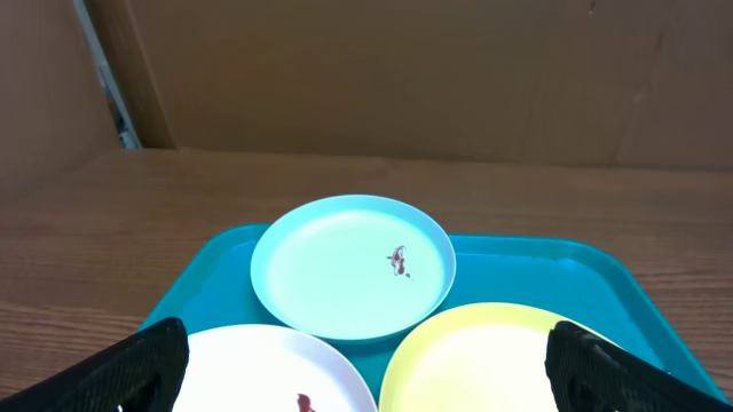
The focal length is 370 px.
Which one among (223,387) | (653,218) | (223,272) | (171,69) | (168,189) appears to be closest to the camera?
(223,387)

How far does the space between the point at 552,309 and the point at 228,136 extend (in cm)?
56.7

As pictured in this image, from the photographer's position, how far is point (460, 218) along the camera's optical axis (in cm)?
44.8

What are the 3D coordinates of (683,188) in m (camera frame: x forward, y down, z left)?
(0.509, -0.026, -0.436)

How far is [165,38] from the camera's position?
1.904 ft

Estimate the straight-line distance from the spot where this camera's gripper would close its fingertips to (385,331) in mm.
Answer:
209

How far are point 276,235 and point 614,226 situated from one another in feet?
1.255

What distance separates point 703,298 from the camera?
33.1 cm

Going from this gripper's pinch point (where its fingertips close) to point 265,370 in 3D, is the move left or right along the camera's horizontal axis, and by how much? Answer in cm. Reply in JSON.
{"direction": "left", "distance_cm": 7.1}

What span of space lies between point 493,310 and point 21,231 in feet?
1.730

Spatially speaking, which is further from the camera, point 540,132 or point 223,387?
point 540,132

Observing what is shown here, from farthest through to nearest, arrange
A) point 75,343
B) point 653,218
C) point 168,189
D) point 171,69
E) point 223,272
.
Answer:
point 171,69 > point 168,189 > point 653,218 > point 223,272 > point 75,343

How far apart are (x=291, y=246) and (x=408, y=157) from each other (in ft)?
1.016

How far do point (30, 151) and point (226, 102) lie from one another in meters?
0.287

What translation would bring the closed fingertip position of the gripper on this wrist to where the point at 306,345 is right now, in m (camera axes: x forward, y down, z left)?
(0.167, 0.064, 0.043)

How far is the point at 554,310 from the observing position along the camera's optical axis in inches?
12.49

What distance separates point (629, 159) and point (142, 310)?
67.5cm

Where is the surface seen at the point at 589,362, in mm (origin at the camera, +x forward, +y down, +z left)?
(78, 33, -47)

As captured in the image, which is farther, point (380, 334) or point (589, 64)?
point (589, 64)

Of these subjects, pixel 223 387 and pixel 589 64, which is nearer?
pixel 223 387

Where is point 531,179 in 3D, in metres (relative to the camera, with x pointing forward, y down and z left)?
(0.537, -0.040, -0.237)

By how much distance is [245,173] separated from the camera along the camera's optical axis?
1.843 ft

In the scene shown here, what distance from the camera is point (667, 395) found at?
0.060 m

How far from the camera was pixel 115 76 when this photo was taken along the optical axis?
63.2cm

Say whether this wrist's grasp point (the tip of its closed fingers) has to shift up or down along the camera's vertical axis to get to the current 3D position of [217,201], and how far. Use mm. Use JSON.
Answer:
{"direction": "up", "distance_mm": 40}

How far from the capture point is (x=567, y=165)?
1.889 ft

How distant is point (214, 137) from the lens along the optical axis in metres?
0.661
